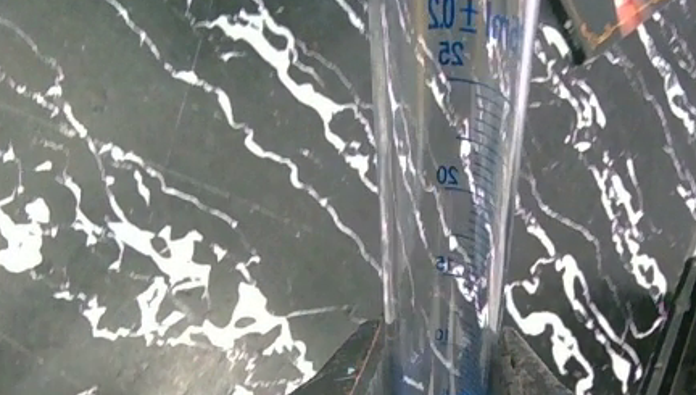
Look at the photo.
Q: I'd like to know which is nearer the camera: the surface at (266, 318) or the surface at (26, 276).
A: Of the two, the surface at (266, 318) and the surface at (26, 276), the one nearest the camera is the surface at (26, 276).
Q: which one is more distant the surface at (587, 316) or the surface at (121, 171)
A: When the surface at (587, 316) and the surface at (121, 171) are compared by camera distance, the farther is the surface at (587, 316).
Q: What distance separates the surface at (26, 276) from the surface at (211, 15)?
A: The segment joining the surface at (26, 276) and the surface at (211, 15) has a length of 12.6 centimeters.
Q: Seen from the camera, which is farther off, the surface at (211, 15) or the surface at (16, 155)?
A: Between the surface at (211, 15) and the surface at (16, 155), the object deeper in the scene is the surface at (211, 15).
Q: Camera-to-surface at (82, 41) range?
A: The camera sees the surface at (82, 41) at a depth of 26.7 centimeters.
